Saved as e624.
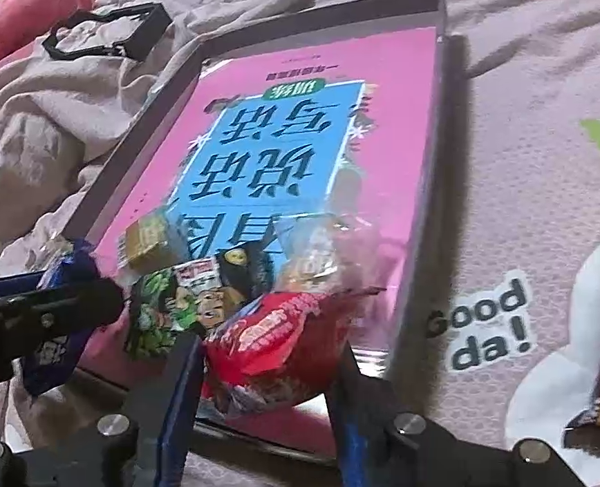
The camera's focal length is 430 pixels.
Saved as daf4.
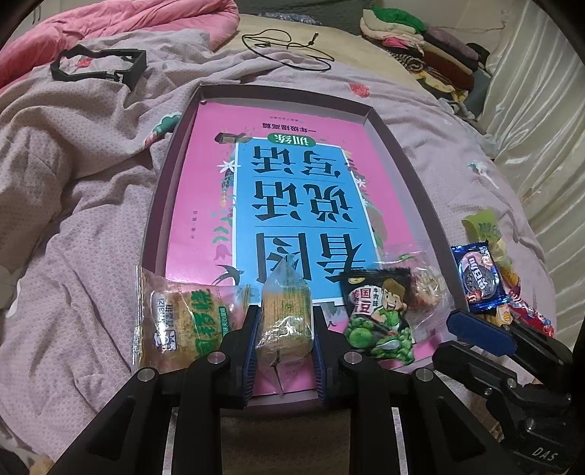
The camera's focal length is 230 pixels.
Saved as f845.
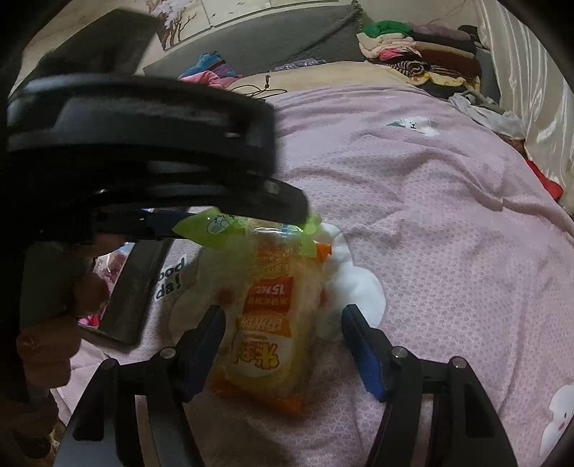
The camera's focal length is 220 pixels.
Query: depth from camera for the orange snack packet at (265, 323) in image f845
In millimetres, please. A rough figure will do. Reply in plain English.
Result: Its depth is about 101 millimeters.
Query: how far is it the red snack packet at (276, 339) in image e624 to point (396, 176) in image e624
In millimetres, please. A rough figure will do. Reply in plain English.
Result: Somewhere around 135 millimeters.
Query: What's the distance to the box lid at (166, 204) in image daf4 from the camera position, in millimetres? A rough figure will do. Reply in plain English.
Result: 154 millimeters.
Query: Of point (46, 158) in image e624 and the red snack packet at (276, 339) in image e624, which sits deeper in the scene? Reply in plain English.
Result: Point (46, 158) in image e624 is further.
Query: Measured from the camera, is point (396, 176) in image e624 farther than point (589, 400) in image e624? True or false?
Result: true
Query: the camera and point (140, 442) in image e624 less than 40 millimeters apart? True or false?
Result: false
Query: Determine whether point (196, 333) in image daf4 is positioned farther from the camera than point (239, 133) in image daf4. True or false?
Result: false
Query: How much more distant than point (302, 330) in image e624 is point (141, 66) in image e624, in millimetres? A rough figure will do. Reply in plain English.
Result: Around 307 millimeters, I think.
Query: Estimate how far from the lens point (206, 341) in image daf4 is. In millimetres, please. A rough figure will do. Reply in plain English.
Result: I'd say 96 millimeters.
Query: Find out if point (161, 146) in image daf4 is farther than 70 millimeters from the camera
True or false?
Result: true
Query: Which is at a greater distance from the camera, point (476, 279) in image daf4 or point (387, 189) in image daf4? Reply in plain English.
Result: Point (387, 189) in image daf4 is deeper.
